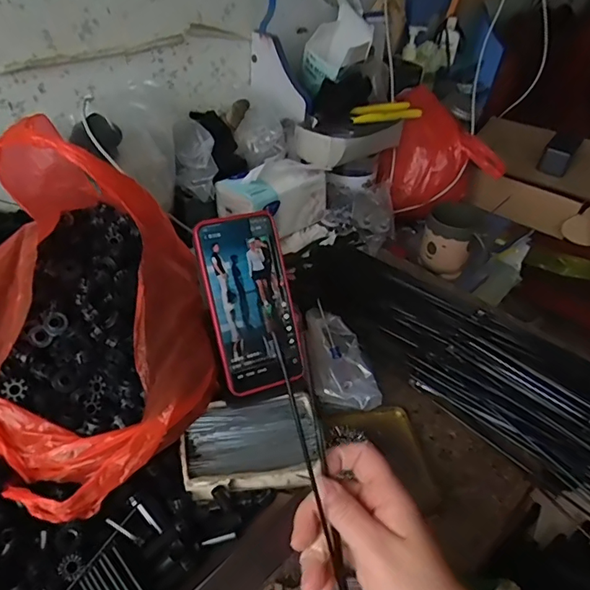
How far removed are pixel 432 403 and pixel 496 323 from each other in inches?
6.40

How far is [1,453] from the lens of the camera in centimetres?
37.1

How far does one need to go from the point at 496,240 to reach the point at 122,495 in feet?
3.15

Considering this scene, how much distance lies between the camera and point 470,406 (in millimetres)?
511

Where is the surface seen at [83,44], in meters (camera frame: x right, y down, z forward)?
(-0.267, -0.316, 0.610)

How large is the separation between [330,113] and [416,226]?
0.27m

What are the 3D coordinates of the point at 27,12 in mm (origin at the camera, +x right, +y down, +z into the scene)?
(-304, -321, 550)

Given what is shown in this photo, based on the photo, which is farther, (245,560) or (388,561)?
(245,560)

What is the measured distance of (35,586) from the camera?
1.133 ft

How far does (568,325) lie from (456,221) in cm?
89.6

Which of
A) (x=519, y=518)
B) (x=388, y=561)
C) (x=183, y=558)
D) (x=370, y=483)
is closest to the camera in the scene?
(x=388, y=561)

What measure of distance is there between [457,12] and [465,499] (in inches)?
44.17

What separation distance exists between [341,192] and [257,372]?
1.408 feet

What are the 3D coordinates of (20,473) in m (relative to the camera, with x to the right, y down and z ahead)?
(-0.212, 0.138, 0.374)

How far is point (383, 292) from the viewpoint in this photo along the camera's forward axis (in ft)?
2.10

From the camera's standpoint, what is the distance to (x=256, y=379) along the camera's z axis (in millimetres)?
455

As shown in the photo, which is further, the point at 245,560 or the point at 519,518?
the point at 519,518

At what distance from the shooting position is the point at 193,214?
2.318 feet

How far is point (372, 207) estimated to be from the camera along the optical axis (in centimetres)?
77.5

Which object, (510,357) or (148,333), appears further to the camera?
(510,357)

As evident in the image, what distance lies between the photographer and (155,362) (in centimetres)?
39.7

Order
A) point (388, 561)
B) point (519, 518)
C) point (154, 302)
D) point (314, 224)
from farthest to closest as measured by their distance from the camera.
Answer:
point (519, 518) > point (314, 224) > point (154, 302) > point (388, 561)

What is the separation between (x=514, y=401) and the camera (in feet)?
1.63
